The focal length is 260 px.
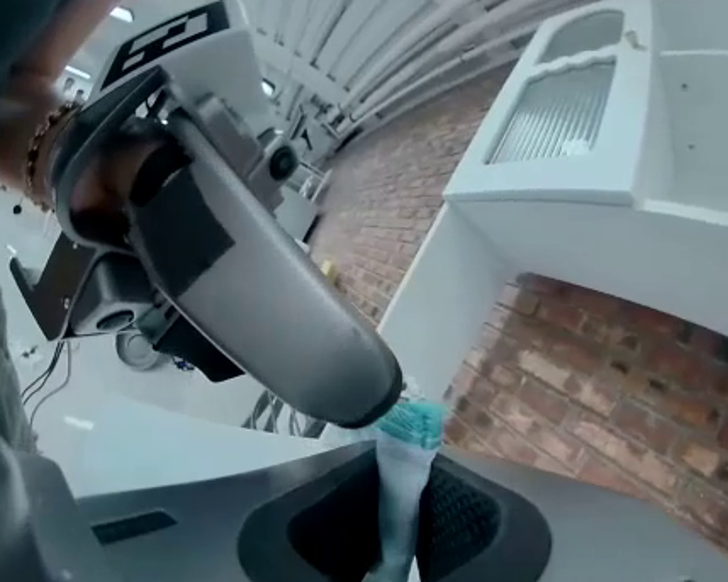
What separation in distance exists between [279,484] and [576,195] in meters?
0.334

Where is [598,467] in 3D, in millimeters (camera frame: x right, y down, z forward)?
(392, 300, 263)

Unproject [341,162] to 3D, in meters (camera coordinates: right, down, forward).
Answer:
(-0.303, -1.608, 3.081)

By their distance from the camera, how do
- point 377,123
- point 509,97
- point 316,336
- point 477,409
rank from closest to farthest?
1. point 316,336
2. point 509,97
3. point 477,409
4. point 377,123

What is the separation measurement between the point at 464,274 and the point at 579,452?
40.6 cm

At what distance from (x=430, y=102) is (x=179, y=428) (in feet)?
7.314

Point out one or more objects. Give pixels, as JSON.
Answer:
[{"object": "fabric", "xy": [387, 533]}]

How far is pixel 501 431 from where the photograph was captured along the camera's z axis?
444mm

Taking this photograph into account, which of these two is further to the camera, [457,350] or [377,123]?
[377,123]

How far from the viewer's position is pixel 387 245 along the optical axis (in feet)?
3.930

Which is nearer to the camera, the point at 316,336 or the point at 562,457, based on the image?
the point at 316,336

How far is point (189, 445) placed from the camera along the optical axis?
30.0 centimetres

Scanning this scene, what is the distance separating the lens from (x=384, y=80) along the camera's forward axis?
70.56 inches

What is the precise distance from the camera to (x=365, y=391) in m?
0.067

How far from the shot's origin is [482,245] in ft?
1.536

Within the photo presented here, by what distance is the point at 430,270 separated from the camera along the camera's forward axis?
0.436 m

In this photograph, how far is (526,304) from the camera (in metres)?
0.521

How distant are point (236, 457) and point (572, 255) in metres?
0.596
